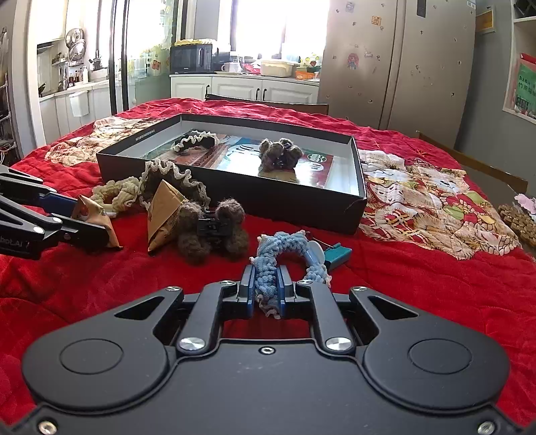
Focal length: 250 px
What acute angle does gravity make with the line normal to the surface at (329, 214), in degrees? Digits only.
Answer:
88
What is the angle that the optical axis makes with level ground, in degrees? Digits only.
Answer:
36
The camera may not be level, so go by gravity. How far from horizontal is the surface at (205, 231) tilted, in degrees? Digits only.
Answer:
69
